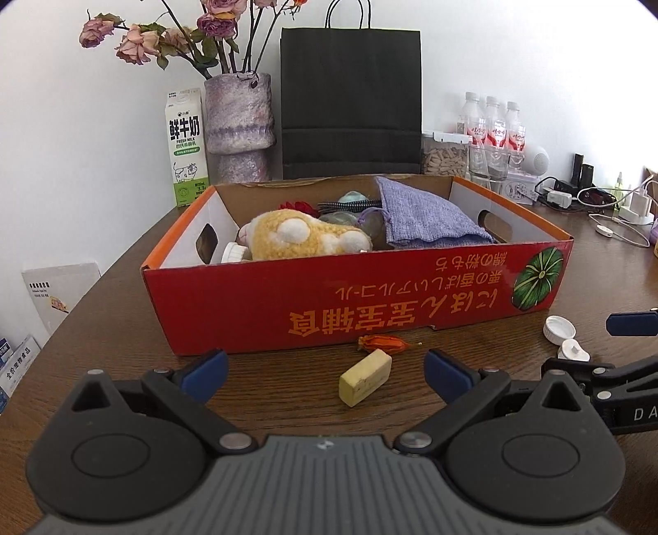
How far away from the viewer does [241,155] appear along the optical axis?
520 millimetres

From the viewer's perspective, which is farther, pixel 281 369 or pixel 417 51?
pixel 417 51

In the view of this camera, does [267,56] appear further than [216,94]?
Yes

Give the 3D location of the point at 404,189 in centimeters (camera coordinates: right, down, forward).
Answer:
(7.9, -8.7, 29.7)

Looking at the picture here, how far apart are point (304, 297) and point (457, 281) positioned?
0.339 feet

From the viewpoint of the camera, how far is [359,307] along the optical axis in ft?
0.642

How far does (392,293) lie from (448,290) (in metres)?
0.043

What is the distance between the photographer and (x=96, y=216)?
64.7 centimetres

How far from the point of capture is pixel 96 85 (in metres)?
0.481

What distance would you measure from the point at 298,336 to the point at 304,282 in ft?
0.142

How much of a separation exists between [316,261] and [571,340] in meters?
0.207

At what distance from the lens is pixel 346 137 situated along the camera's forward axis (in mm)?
517

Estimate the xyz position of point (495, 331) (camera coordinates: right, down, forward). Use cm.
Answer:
(13.5, 4.4, 21.7)

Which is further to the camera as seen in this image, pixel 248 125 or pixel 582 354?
pixel 248 125

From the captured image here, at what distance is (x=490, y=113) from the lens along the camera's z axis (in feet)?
1.851

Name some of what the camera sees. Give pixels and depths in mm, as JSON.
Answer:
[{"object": "yellow block", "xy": [365, 377], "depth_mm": 160}]

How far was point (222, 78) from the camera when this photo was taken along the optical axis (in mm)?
434

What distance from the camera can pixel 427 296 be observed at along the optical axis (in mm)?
199
